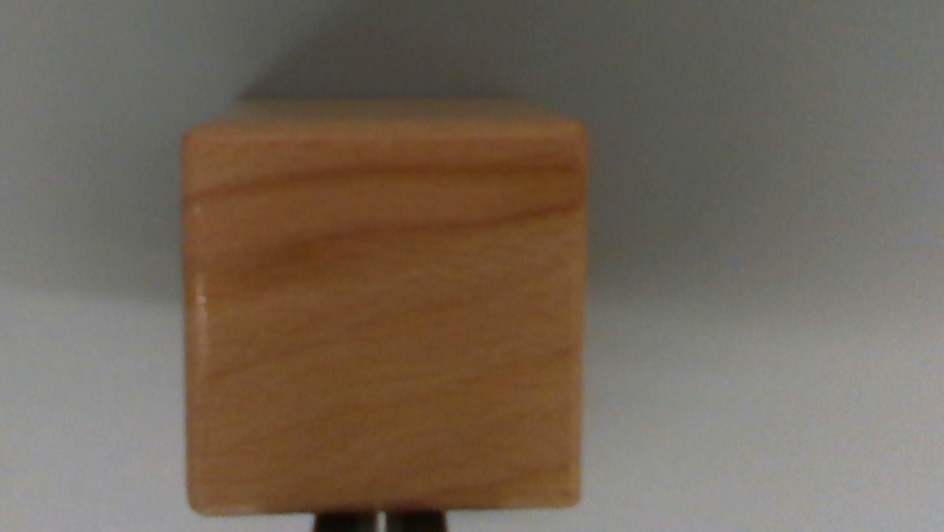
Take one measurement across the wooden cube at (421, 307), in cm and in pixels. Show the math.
True size ≈ 4.1 cm
Opposite edges: (188, 307), (583, 307)
Size in the image = 583 - 188 = 395 px
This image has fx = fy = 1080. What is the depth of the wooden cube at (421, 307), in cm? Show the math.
Distance = focal length * true size / size in the image = 1080 * 4.1 / 395 = 11.2 cm
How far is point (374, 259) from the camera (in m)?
0.112
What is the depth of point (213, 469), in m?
0.114
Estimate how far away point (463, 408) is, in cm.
11.3
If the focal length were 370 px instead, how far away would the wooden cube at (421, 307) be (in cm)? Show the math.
Distance = focal length * true size / size in the image = 370 * 4.1 / 395 = 3.8 cm
